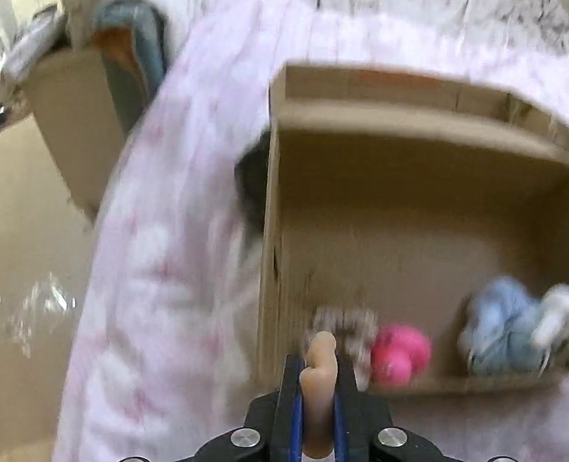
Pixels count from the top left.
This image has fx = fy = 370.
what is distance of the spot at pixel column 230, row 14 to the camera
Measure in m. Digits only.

0.641

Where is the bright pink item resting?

It is in the open cardboard box.

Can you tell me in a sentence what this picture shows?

A gripper is held over an open cardboard box with a few soft-looking, colourful items inside, resting on a pale patterned fabric.

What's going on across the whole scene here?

An open brown box sits on a surface covered in pale, pinkish-white patterned fabric, with bright pink, light blue and whitish items inside it. A dark gripper reaches in from the bottom edge, with a beige object at its tip. At the upper left, another brown container holding something bluish stands on a tan floor.

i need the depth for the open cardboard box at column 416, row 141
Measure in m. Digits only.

0.265

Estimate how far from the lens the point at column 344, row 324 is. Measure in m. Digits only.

0.285

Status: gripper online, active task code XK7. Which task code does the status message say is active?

The active task code is XK7.

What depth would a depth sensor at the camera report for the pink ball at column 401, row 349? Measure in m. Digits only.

0.248

